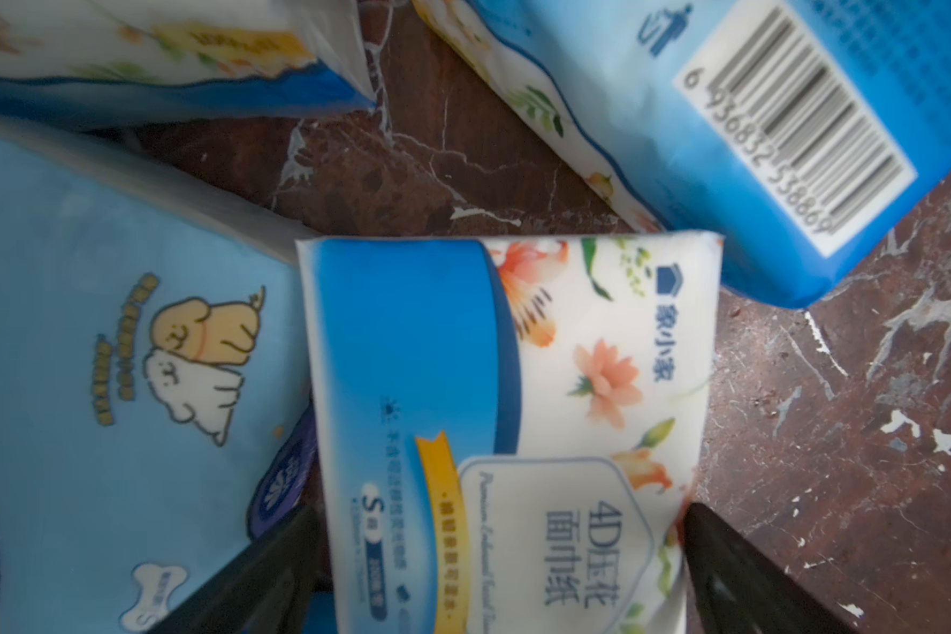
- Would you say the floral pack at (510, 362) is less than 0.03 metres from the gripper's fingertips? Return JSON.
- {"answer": false}
